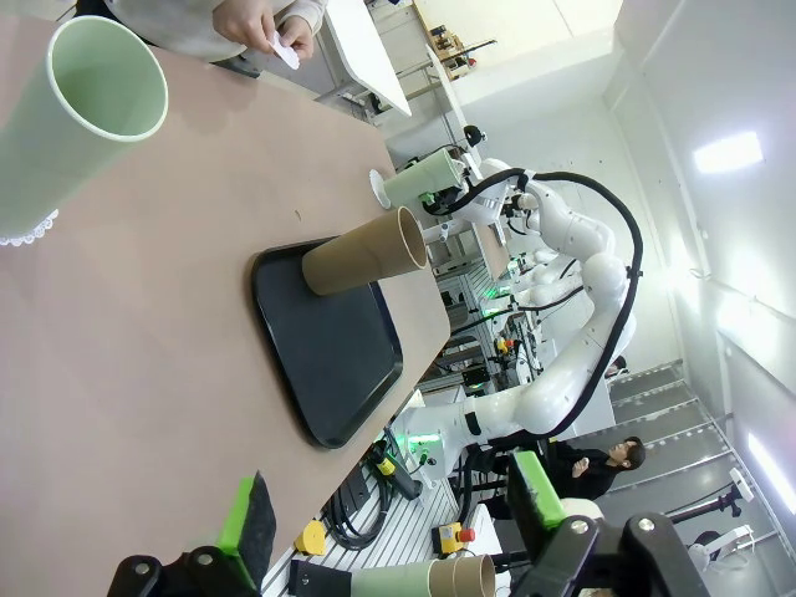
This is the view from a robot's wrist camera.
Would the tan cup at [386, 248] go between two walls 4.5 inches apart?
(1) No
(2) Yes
2
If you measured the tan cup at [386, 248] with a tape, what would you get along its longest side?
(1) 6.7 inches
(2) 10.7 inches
1
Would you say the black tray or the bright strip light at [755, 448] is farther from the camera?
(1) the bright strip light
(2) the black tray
1
